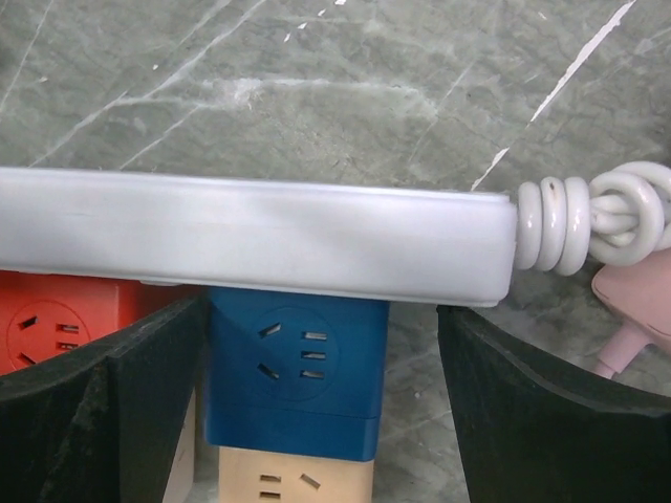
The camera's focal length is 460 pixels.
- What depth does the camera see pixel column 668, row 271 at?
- 6.1 in
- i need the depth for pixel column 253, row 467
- 6.4 in
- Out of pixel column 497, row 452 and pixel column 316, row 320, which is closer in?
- Pixel column 497, row 452
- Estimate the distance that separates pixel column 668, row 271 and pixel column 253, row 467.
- 6.3 in
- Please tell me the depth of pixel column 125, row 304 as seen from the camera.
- 6.0 in
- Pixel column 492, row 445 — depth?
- 3.8 in
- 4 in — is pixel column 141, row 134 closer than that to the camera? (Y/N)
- N
